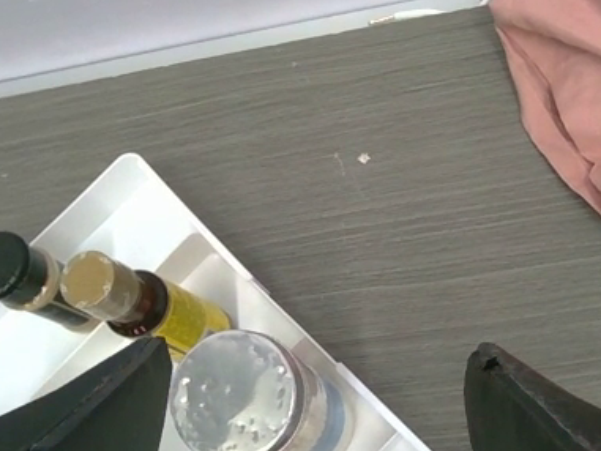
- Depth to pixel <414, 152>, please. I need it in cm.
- About 47.0 cm
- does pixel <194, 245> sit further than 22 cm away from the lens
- Yes
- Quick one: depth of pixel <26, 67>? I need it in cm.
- About 58.4 cm
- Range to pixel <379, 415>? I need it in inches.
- About 16.2 in
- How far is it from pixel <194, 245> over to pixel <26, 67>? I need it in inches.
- About 9.7 in
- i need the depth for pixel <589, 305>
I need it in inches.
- About 16.0 in
